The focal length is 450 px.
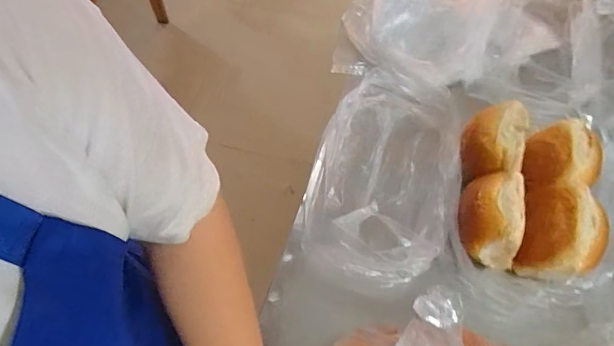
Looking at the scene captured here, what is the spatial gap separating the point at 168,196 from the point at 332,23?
1.740 metres

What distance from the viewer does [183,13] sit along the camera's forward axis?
6.941ft

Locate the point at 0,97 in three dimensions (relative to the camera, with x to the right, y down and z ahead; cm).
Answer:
(-13.6, -3.3, 19.1)

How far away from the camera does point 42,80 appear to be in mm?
209

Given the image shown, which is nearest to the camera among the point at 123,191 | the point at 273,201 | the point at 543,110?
the point at 123,191

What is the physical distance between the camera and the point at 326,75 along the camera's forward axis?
72.97 inches

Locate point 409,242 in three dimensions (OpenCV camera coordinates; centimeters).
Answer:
(12.8, 8.8, 57.5)

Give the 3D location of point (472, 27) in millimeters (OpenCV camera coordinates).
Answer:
(303, -267, 838)

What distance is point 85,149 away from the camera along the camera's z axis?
242 mm

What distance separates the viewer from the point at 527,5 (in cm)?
92.5

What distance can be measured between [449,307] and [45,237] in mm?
296

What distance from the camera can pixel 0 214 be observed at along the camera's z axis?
18.6 centimetres

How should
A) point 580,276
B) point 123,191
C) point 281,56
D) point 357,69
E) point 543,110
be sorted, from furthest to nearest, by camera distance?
point 281,56, point 357,69, point 543,110, point 580,276, point 123,191

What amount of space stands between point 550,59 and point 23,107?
0.842 m

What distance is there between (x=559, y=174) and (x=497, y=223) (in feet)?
0.409

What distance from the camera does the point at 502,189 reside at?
0.599 meters

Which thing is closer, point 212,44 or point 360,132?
point 360,132

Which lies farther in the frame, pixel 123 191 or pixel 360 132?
pixel 360 132

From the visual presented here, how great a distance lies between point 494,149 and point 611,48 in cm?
41.8

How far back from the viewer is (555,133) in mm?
672

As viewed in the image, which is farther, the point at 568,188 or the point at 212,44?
the point at 212,44

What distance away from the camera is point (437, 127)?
29.80 inches

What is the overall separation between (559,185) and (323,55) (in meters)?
1.399
